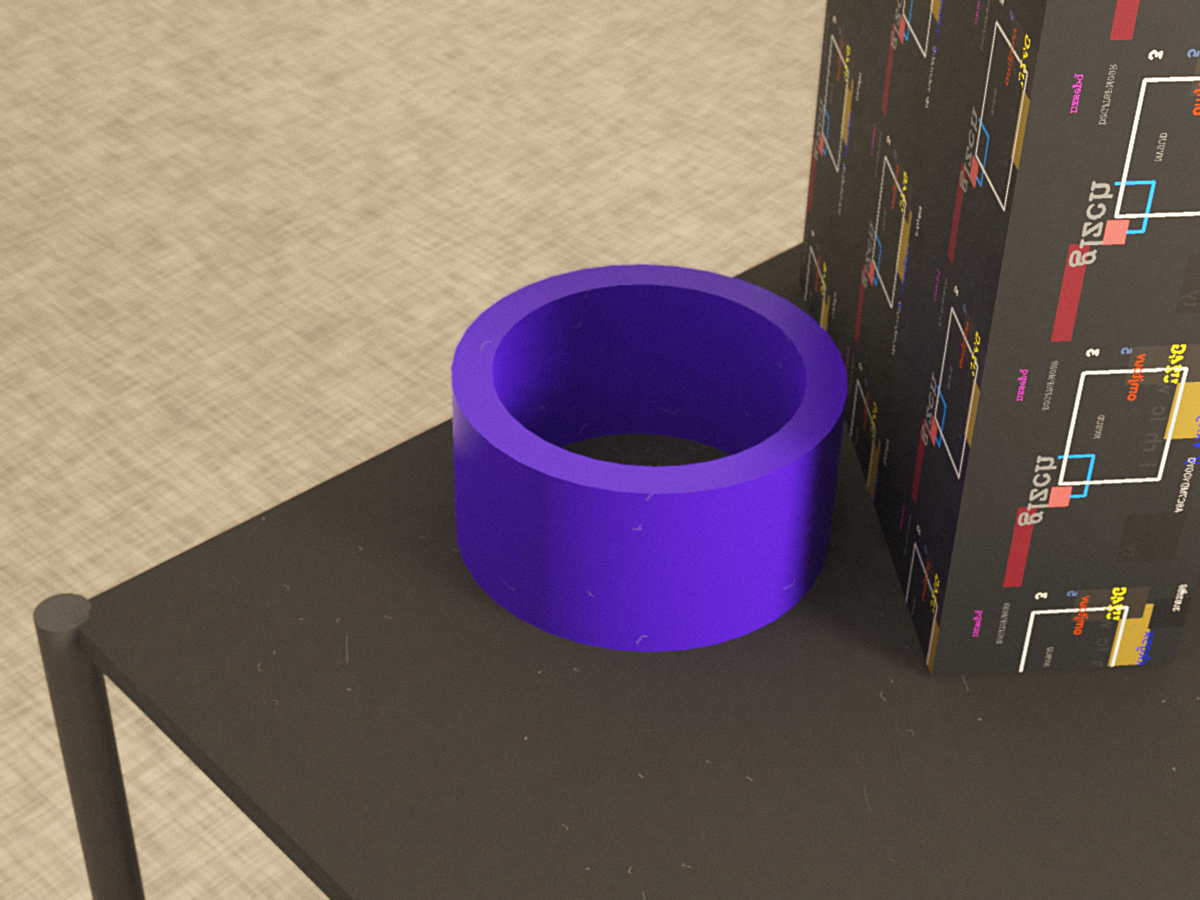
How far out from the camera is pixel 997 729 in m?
0.445

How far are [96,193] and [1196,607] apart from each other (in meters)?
0.914

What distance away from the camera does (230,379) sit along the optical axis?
3.553 feet

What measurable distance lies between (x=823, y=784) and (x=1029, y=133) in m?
0.150

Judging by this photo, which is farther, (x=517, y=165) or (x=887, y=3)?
(x=517, y=165)

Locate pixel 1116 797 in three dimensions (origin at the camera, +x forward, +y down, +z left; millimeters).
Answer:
(430, 76, -113)

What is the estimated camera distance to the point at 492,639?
465 mm

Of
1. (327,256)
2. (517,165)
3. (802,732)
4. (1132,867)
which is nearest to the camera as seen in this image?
(1132,867)

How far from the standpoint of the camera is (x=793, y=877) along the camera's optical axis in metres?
0.410

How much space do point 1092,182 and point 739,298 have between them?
0.134 meters

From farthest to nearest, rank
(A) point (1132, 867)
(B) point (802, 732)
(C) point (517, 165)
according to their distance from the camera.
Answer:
1. (C) point (517, 165)
2. (B) point (802, 732)
3. (A) point (1132, 867)

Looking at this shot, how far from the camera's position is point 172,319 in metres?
1.129

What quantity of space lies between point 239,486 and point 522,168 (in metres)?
0.362

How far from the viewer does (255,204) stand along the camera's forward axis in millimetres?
1233

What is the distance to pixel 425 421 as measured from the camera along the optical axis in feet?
3.465

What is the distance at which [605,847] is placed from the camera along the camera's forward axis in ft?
1.362

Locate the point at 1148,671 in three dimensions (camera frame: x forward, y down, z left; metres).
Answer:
(0.461, 0.052, -0.129)

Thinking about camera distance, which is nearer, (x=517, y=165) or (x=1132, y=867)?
(x=1132, y=867)

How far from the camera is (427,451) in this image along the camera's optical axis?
1.715 feet

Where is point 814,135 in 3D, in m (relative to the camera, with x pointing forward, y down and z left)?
(0.560, -0.090, -0.061)

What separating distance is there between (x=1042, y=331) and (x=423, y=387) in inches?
27.84

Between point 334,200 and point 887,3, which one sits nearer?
point 887,3
